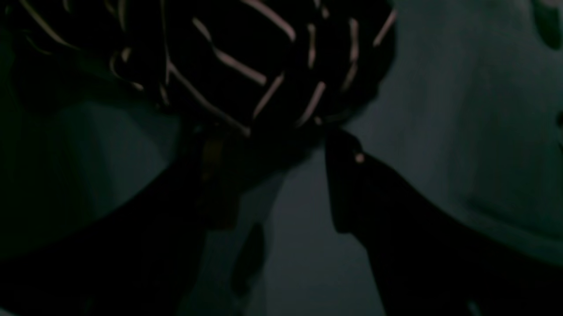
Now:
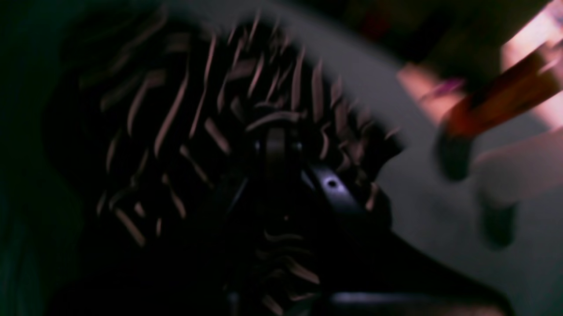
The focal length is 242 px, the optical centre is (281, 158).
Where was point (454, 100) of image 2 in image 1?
out of view
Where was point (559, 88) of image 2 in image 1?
out of view
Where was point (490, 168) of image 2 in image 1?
out of view
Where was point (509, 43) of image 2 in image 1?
out of view
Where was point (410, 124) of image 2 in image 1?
out of view
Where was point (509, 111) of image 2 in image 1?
out of view
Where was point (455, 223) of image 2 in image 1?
[501, 25]
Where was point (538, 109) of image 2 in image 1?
out of view
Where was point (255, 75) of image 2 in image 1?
out of view
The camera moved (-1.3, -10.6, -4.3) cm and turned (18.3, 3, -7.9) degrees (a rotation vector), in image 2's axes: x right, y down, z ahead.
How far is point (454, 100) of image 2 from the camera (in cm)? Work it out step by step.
Same point in image 1: out of view, so can't triangulate
Estimated depth ≈ 38.6 cm
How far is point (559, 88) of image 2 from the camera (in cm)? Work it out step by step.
Same point in image 1: out of view, so can't triangulate
Estimated depth ≈ 27.1 cm
